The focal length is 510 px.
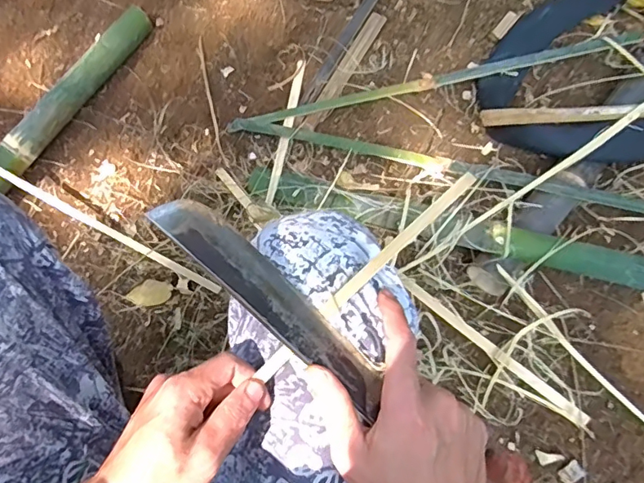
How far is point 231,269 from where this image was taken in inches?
12.87

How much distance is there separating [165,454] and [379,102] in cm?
74.8

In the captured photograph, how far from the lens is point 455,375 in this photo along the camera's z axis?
0.78 meters

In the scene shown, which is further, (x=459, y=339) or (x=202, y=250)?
(x=459, y=339)

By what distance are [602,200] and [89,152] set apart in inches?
33.38

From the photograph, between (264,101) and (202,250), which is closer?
(202,250)

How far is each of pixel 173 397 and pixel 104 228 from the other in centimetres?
57.5

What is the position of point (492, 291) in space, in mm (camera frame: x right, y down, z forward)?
(257, 78, 820)

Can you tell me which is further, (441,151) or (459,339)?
(441,151)

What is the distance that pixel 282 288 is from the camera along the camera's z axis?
34.6 centimetres

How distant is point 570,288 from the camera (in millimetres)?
855

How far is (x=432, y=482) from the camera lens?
322mm

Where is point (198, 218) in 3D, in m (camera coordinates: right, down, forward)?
(-0.081, -0.015, 0.321)

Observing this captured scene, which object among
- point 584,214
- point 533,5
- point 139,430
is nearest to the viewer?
point 139,430

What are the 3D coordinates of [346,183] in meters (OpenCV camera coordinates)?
(0.037, -0.099, 0.867)

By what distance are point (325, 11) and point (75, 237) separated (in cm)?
59.9

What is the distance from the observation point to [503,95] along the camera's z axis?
0.91 metres

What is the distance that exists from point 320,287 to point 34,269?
0.772 feet

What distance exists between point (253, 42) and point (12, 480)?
0.79 meters

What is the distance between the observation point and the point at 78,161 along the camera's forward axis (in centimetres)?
84.1

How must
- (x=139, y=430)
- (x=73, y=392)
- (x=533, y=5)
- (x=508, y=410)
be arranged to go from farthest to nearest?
1. (x=533, y=5)
2. (x=508, y=410)
3. (x=73, y=392)
4. (x=139, y=430)

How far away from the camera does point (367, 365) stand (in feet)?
1.21

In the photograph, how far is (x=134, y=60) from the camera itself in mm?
911
